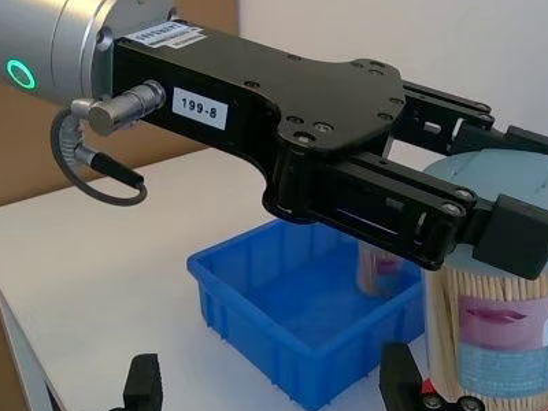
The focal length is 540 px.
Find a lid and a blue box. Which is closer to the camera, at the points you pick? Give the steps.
Lid: pixel (541, 181), depth ≈ 16.1 cm
Blue box: pixel (280, 295), depth ≈ 56.9 cm
Compare the depths: 16.1 < 56.9
Closer to the camera: lid
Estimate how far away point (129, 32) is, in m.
0.190
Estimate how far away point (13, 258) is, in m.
0.635
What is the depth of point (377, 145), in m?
0.165
